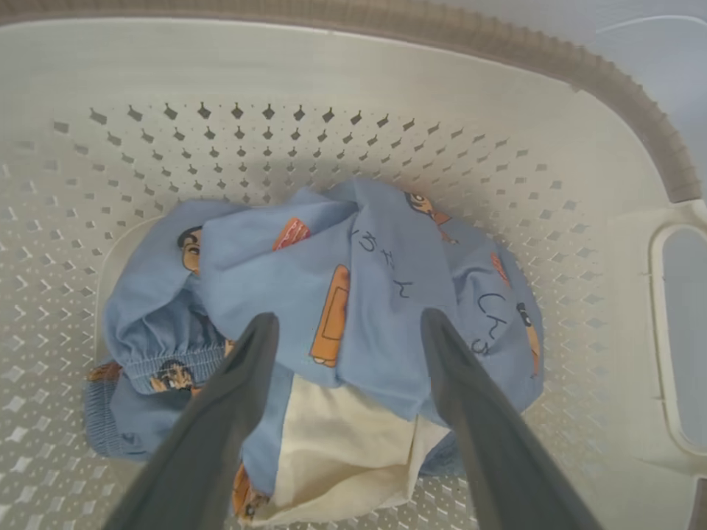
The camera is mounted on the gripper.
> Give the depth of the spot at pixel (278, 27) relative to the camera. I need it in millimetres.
The camera is separated from the spot at pixel (278, 27) by 111 mm.
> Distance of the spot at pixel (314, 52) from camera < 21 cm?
yes
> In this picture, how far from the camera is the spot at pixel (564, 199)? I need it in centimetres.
The spot at pixel (564, 199) has a depth from the camera of 17.6 cm.
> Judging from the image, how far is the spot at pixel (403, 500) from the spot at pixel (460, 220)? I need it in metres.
A string stretched from the spot at pixel (403, 500) to the spot at pixel (460, 220) would measure 0.150 m.
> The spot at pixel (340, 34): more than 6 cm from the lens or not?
yes
